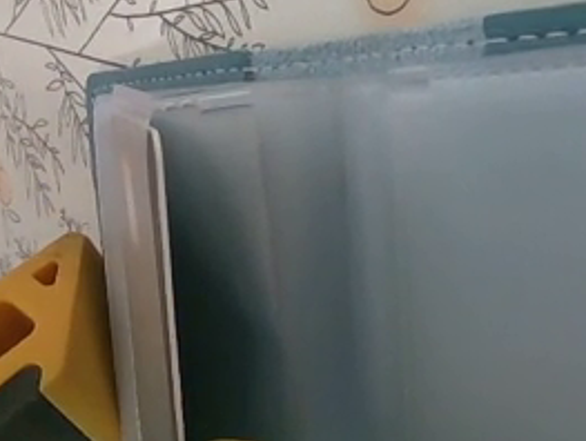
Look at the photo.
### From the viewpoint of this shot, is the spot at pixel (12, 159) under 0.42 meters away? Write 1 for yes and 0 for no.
1

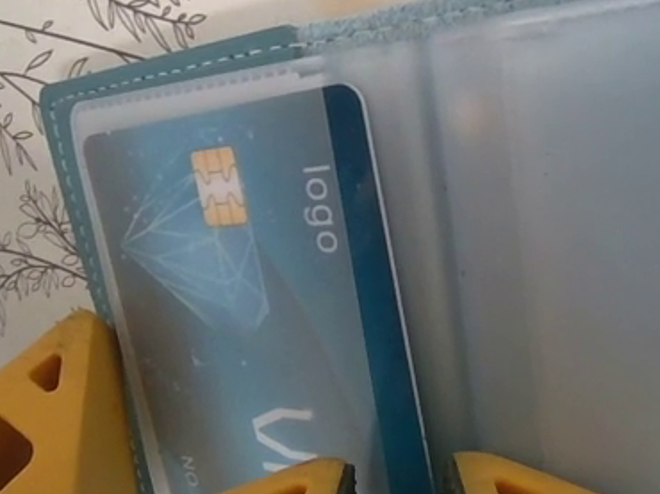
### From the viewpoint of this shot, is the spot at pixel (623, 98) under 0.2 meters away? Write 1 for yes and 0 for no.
1

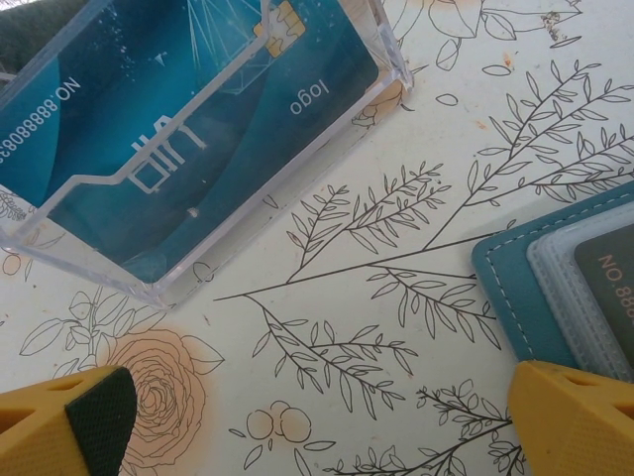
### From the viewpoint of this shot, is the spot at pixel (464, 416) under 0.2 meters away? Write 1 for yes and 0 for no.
1

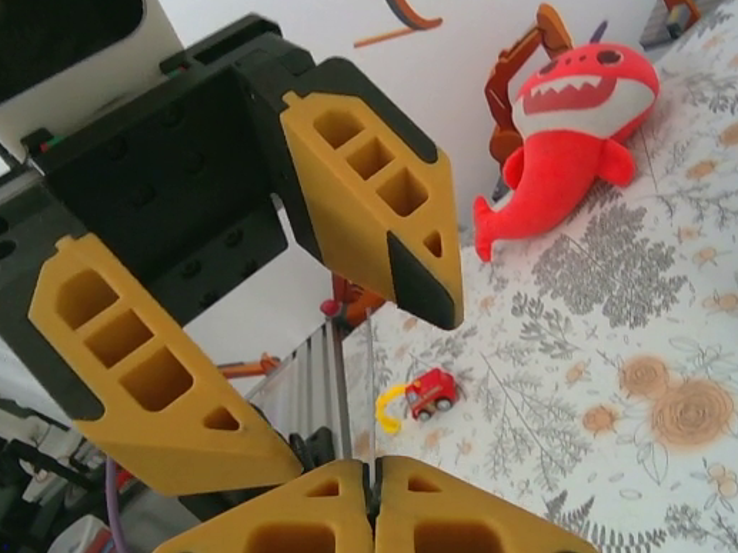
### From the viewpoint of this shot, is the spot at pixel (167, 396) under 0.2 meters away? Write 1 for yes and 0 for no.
1

